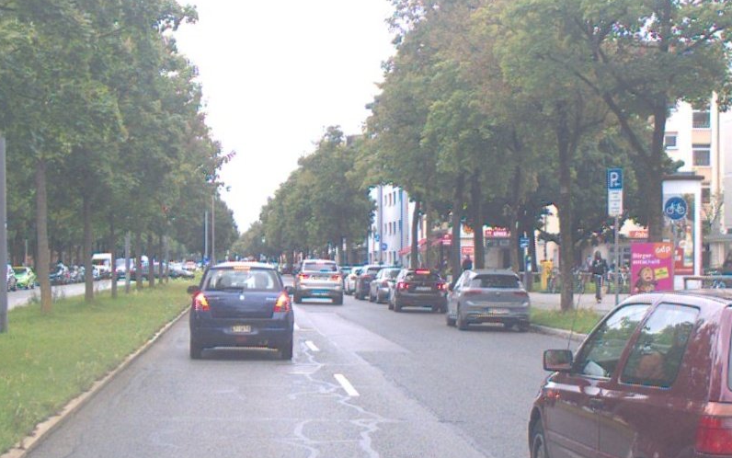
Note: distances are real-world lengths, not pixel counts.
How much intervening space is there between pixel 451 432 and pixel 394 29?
42492 millimetres

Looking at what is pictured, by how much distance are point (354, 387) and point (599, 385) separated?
9903 mm

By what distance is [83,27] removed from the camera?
18650mm

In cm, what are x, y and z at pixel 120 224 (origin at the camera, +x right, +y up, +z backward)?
(-814, 12, -4902)

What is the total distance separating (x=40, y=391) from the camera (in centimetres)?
1432

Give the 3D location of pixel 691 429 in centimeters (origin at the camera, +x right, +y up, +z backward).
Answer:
(145, -85, -668)

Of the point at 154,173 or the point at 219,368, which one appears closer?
the point at 219,368

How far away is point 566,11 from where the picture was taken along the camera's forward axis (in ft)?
98.8

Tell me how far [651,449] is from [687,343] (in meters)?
0.55

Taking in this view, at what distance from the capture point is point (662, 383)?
290 inches

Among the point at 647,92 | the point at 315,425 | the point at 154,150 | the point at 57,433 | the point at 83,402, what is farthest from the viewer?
the point at 154,150

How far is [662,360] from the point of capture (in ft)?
24.3

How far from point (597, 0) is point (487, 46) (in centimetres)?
692

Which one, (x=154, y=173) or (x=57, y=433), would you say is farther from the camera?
(x=154, y=173)

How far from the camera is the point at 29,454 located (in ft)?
36.6

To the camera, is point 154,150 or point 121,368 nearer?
point 121,368

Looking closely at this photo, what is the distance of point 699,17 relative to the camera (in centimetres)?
2910

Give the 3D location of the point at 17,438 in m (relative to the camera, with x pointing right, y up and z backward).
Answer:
(-2.69, -1.55, -11.35)

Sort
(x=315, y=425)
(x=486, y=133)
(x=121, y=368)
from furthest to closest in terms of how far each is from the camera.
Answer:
(x=486, y=133)
(x=121, y=368)
(x=315, y=425)

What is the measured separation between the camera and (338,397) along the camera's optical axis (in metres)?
16.9

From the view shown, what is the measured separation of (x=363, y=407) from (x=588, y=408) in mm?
7437

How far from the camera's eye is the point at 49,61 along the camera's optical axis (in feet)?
75.4

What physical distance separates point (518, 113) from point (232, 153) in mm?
23200
